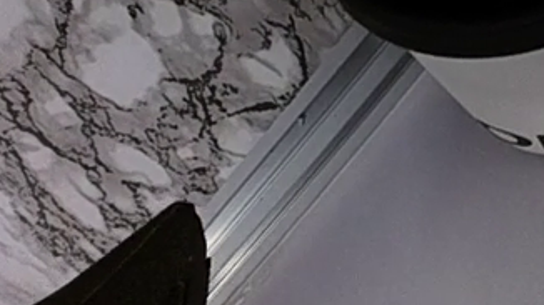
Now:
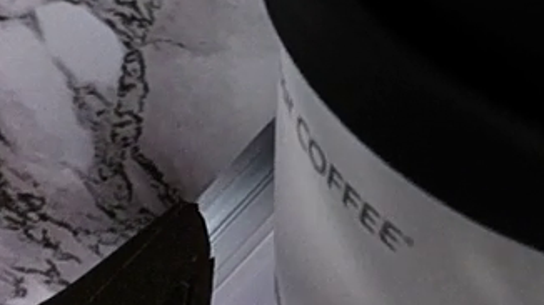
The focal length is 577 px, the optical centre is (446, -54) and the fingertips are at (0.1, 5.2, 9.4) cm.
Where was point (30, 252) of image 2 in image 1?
[280, 8]
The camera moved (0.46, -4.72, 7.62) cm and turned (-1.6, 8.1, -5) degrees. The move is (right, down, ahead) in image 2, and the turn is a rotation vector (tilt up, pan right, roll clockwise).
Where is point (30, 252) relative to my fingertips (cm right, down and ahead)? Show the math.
Same point in image 1: (280, 8)
Lens distortion: too large to triangulate
Depth by eye ≈ 7.5 cm
Right of the camera ≈ -7.6 cm
Down from the camera ≈ 5.6 cm
From the fingertips = (right, down, depth) - fingertips = (-7.6, 5.6, 7.5) - (0.1, 5.2, 9.4) = (-7.7, 0.4, -1.9) cm
Between the fingers? no
